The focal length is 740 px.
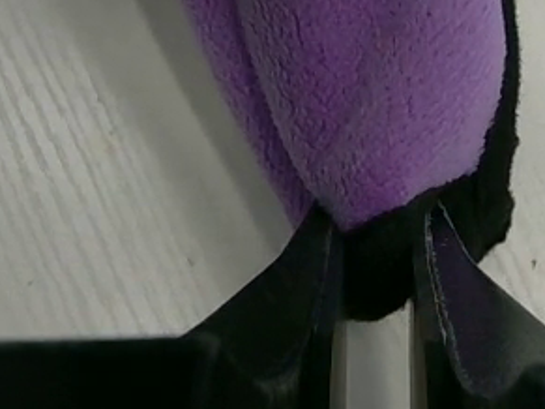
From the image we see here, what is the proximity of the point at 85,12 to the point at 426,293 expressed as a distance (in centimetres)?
13.2

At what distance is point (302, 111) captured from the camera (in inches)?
4.93

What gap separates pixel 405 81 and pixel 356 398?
0.287 ft

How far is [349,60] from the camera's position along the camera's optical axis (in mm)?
123

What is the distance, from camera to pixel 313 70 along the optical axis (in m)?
0.124

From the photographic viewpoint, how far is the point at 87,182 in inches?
7.36

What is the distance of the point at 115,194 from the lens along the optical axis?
7.33 inches

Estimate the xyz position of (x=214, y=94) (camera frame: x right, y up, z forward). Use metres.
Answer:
(-0.014, 0.028, 0.188)

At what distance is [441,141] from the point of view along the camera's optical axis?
0.123m

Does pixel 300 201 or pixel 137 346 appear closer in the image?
pixel 137 346

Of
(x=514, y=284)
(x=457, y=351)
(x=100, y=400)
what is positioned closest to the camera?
(x=100, y=400)

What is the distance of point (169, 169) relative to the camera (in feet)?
0.611

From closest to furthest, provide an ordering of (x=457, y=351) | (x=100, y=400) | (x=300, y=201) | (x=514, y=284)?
1. (x=100, y=400)
2. (x=457, y=351)
3. (x=300, y=201)
4. (x=514, y=284)

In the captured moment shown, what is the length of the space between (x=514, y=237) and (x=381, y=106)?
0.255 ft

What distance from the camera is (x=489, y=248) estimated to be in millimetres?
170

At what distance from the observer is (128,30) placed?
191 millimetres

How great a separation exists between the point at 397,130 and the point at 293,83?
0.020m

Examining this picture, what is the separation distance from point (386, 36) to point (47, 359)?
3.82 inches

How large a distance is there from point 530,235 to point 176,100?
9.5 centimetres

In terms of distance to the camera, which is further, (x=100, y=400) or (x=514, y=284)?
(x=514, y=284)

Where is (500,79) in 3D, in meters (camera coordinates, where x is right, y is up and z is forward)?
(0.043, 0.024, 0.135)

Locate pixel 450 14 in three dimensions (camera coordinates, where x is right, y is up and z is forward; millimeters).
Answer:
(31, 33, 123)
